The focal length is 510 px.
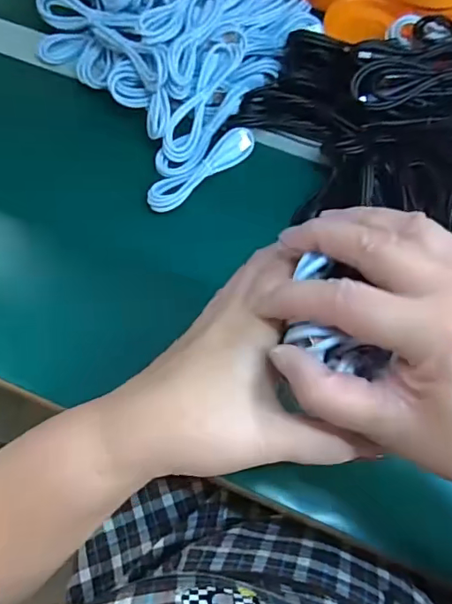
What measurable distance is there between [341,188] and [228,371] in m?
0.292

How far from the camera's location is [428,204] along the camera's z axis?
44.7 centimetres

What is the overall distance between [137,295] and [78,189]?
12.0 cm

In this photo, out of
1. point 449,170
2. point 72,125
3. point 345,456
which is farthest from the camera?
point 72,125

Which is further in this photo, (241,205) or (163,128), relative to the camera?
(241,205)

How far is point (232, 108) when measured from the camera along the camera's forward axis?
1.610 feet

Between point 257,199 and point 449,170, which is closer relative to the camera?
point 449,170

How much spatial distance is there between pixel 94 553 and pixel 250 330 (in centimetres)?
36.1

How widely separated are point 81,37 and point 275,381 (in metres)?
0.445

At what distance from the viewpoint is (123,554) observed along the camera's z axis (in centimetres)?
49.5

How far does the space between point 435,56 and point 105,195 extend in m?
0.332

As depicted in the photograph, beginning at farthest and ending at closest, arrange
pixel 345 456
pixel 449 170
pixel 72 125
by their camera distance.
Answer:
1. pixel 72 125
2. pixel 449 170
3. pixel 345 456

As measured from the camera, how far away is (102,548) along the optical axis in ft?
1.617

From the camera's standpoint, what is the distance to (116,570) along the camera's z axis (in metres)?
0.488

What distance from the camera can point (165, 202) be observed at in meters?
0.462

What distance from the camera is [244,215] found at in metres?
0.537

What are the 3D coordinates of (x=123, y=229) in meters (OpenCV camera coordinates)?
(-0.104, -0.074, 0.520)

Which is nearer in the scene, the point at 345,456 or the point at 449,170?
the point at 345,456

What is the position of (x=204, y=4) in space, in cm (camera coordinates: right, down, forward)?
(-2.1, -27.8, 48.9)

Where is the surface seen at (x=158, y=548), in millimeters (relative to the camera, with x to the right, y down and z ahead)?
(-62, 226, 463)

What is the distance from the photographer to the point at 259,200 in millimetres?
536

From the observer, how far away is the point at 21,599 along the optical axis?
0.897ft

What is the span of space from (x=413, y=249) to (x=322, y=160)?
276 mm
